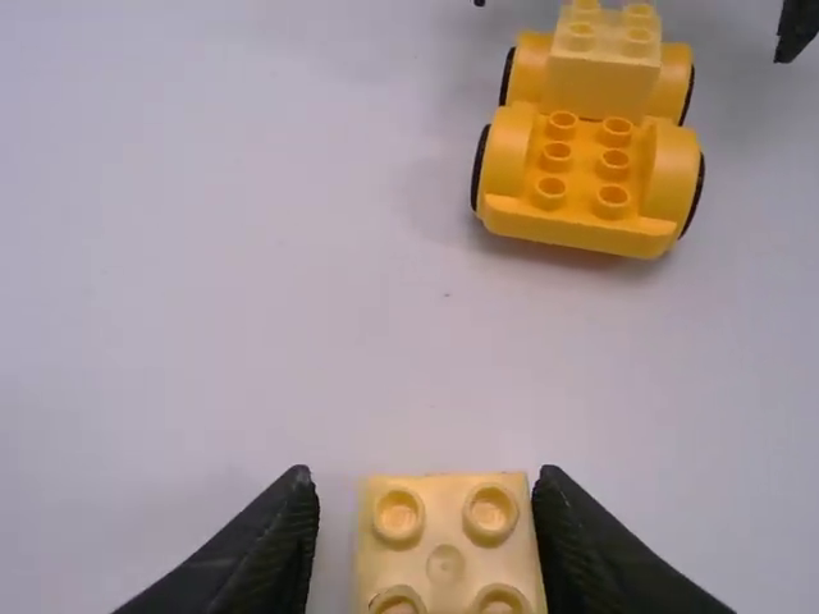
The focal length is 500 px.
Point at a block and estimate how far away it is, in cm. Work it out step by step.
Position in the image: (448, 544)
Endpoints: (358, 543), (535, 543)
Size in pixels = 535 - 358 = 177 px
Real size ~ 3.0 cm
Depth = focal length * real size / size in pixels = 500 * 3.0 / 177 = 8.5 cm
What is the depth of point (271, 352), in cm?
13.5
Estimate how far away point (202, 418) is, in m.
0.124
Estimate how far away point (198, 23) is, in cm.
25.2
